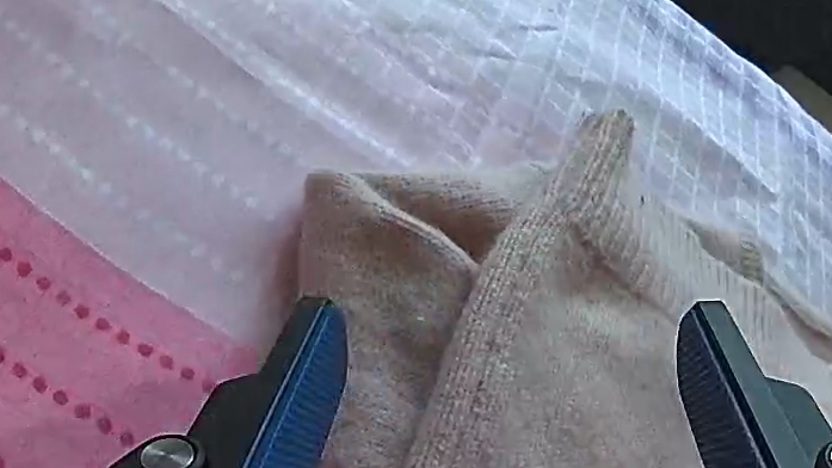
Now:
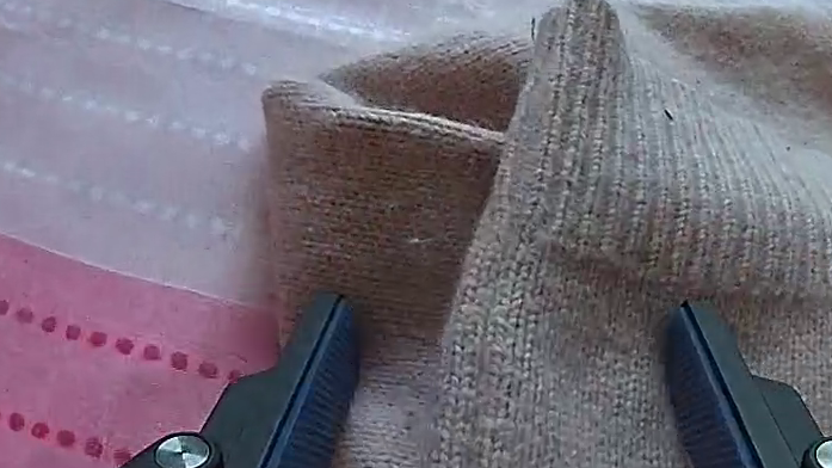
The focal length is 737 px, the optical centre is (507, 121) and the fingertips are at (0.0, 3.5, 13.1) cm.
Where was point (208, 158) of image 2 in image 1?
[238, 215]
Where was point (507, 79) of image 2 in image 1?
[490, 227]
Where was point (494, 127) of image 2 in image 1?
[474, 269]
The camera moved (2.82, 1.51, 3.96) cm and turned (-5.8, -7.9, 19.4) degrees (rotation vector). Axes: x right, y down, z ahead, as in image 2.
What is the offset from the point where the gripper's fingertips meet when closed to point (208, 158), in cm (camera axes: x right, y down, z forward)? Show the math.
Match in image 1: (238, 215)
Lens distortion: significant, but it mostly cancels in the depth
Corrected for the turn = (238, 215) rotated by (5.8, 7.9, -19.4) degrees = (381, 202)
Shift in x = 381 - 208 = 173 px
Pixels from centre = 381 - 507 = -126 px
Depth = (focal length · move right - pixels from centre · move ahead) / shift = (737 · 2.82 - (-126) · 3.96) / 173 = (2078.34 - (-498.96)) / 173 = 2577.3 / 173 = 14.9 cm
Right of the camera ≈ -6.4 cm
Down from the camera ≈ 0.8 cm
Offset = (right, down, depth) - fingertips = (-6.4, 0.8, 14.9) - (0.0, 3.5, 13.1) = (-6.4, -2.7, 1.8) cm
Between the fingers? no
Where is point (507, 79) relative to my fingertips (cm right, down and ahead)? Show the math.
Match in image 1: (490, 227)
Lens distortion: small
Corrected for the turn = (490, 227) rotated by (5.8, 7.9, -19.4) degrees = (614, 136)
Shift in x = 614 - 507 = 107 px
Pixels from centre = 614 - 507 = 107 px
Depth = (focal length · move right - pixels from centre · move ahead) / shift = (737 · 2.82 - 107 · 3.96) / 107 = (2078.34 - 423.72) / 107 = 1654.62 / 107 = 15.5 cm
Right of the camera = (x - centre x) · depth / focal length = (507 - 507) · 15.5 / 737 = 0.0 cm
Down from the camera = (y - centre y) · depth / focal length = (79 - 121) · 15.5 / 737 = -0.9 cm
Offset = (right, down, depth) - fingertips = (0.0, -0.9, 15.5) - (0.0, 3.5, 13.1) = (0.0, -4.4, 2.4) cm
Between the fingers? no
